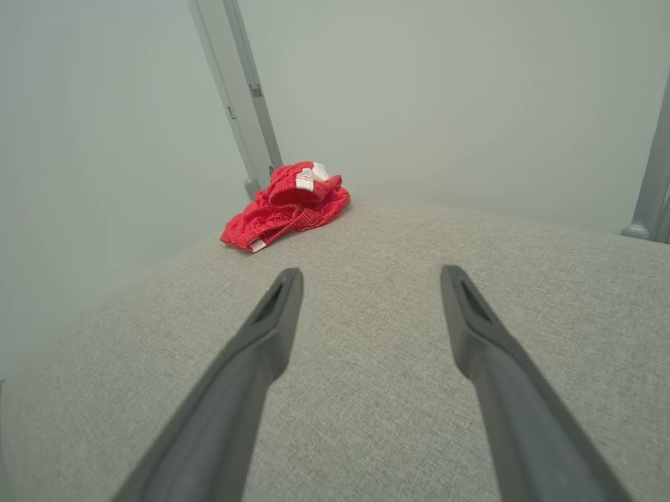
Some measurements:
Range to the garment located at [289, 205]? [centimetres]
44.5 centimetres.

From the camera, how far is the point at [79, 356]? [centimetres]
35.2 centimetres.

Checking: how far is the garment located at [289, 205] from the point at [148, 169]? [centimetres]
65.4 centimetres.

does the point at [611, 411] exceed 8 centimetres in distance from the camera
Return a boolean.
True

